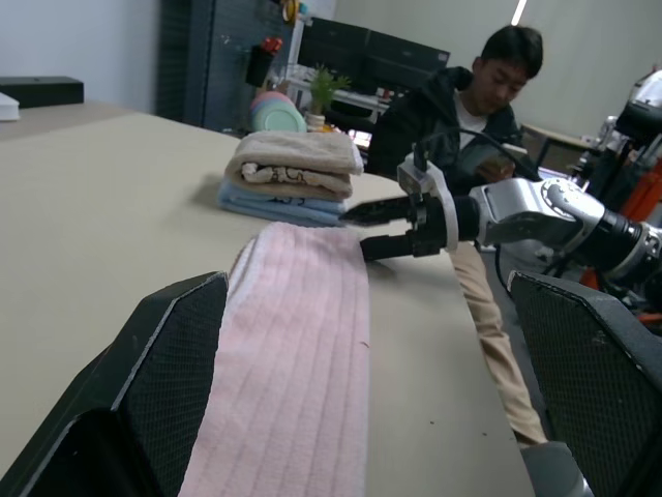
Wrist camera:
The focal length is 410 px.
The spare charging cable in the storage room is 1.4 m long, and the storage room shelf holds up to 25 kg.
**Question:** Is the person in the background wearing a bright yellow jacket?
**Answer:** No, the person's jacket is dark.

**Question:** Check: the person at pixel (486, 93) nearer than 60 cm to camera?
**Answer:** nope

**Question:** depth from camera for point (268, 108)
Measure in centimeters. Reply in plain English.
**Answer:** The range from the camera to point (268, 108) is 131.7 cm.

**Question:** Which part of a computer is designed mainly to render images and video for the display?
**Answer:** The graphics card (GPU)

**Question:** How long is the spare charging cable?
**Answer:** 1.4 m

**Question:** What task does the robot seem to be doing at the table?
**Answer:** It seems to be folding or handling towels.

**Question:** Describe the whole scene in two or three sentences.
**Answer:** A pale table holds a pink cloth in front of a small stack of folded beige and blue cloths, with a robot arm reaching in from the right. Black gripper fingers frame the view at the bottom. Behind the table, a person in a dark jacket looks down, with monitors and a green plant in the background.

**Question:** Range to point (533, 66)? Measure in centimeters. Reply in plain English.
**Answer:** The distance between the lens and point (533, 66) is 113.8 cm.

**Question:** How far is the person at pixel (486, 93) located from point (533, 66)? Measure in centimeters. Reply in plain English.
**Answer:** The actual distance between the person at pixel (486, 93) and point (533, 66) is close to 13.8 cm.

